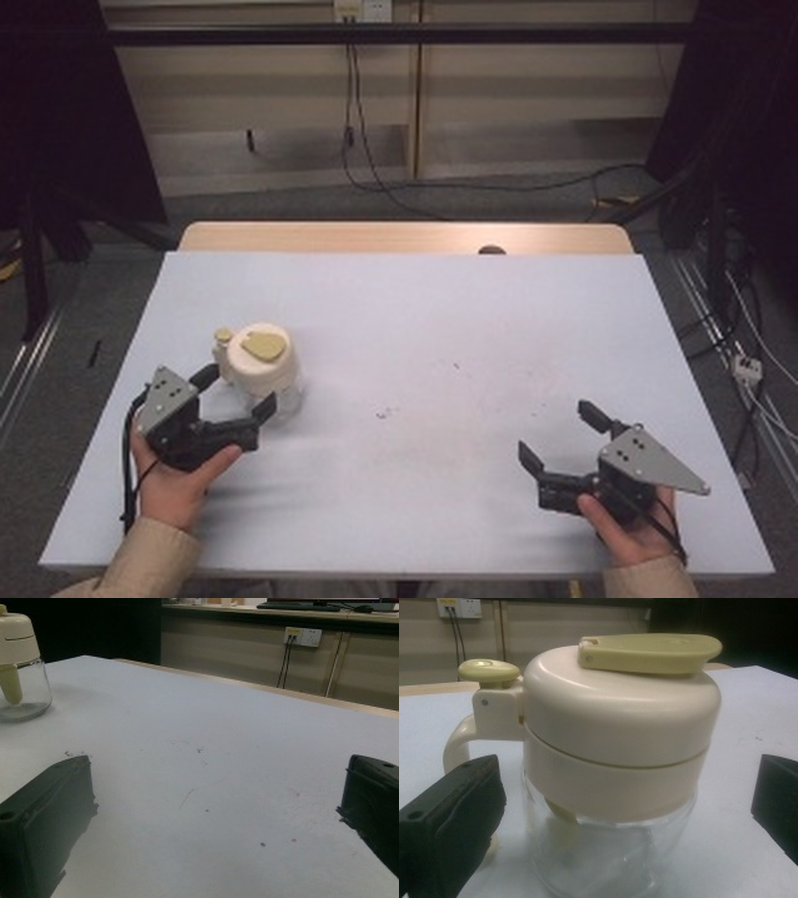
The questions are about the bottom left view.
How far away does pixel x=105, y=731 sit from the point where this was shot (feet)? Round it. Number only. 1
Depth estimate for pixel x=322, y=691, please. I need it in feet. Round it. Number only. 5
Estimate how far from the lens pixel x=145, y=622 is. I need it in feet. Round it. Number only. 4
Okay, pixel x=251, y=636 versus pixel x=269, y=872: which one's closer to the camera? pixel x=269, y=872
